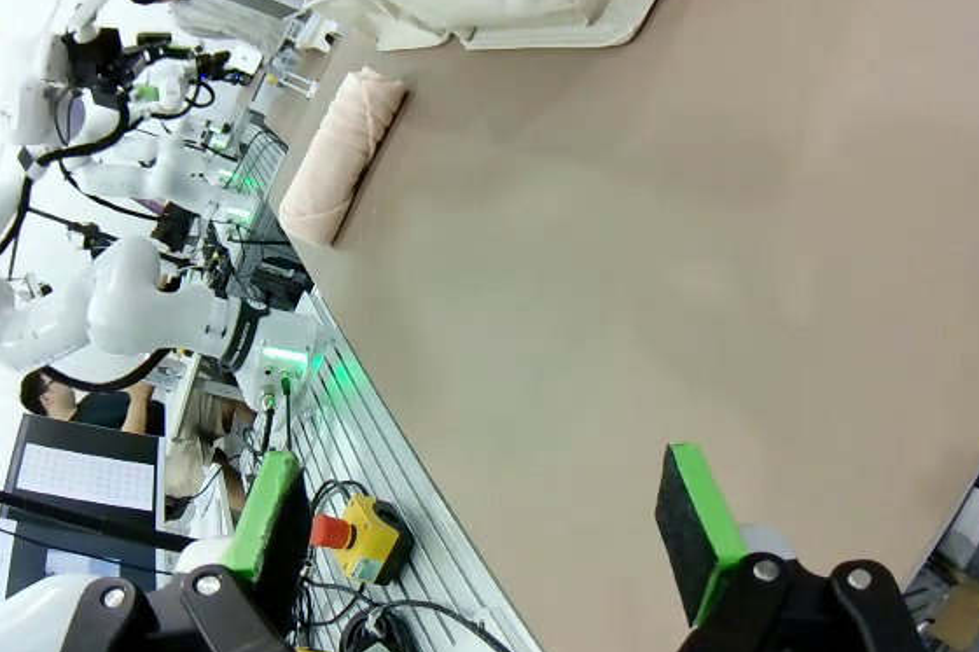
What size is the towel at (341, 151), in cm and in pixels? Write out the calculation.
Real size ≈ 21.3 cm
Endpoints: (299, 238), (379, 74)
Size in the image = √((379 − 299)² + (238 − 74)²) = 182 px
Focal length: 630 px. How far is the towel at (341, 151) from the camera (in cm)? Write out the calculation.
Distance = focal length × real size ÷ size in the image = 630 × 21.3 ÷ 182 = 73.7 cm
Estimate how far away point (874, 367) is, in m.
0.210
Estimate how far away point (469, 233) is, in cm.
48.9
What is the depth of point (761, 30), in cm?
30.6
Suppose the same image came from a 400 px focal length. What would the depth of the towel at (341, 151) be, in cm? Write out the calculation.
Distance = focal length × real size ÷ size in the image = 400 × 21.3 ÷ 182 = 46.8 cm
